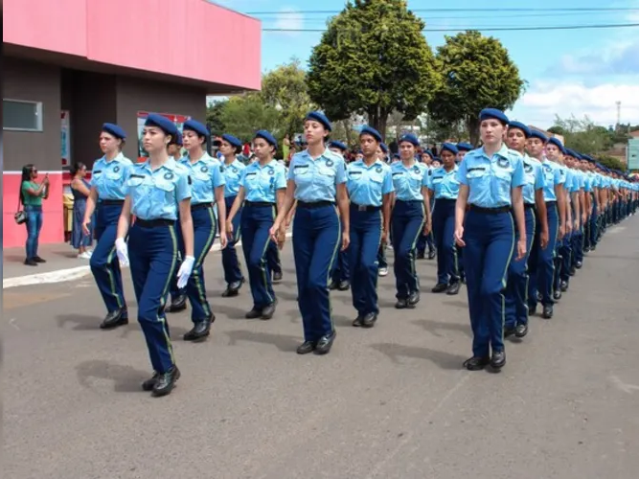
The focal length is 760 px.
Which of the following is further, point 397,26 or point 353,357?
point 397,26

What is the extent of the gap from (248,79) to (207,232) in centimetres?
1461

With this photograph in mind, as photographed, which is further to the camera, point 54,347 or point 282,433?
point 54,347

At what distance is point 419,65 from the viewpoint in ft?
92.1

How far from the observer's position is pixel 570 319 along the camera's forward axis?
26.8 feet

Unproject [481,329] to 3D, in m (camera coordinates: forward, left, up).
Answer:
(6.01, -1.30, -0.72)

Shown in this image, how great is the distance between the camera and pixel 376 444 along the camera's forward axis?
4395 millimetres

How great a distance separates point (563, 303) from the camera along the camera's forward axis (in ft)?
30.2

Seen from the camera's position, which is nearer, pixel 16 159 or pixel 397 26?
pixel 16 159

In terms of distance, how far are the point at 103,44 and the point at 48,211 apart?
385cm

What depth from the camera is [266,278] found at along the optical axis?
27.5ft

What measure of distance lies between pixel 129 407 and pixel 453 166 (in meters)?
6.72

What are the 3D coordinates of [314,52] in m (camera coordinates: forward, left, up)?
(29.04, 0.17, 7.16)

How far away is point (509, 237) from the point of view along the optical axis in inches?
236

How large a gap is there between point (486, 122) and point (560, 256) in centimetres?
416

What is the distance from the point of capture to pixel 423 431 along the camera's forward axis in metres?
4.61

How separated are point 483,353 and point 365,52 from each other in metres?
23.4

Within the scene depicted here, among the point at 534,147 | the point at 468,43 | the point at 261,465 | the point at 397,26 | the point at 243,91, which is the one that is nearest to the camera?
the point at 261,465

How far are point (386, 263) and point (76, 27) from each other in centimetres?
826

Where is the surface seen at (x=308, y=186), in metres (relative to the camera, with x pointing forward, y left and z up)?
(6.61, 0.09, 0.46)

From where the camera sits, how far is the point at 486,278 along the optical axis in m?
5.95

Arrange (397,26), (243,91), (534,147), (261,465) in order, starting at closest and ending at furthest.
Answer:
(261,465)
(534,147)
(243,91)
(397,26)

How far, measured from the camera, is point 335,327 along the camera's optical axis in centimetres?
780
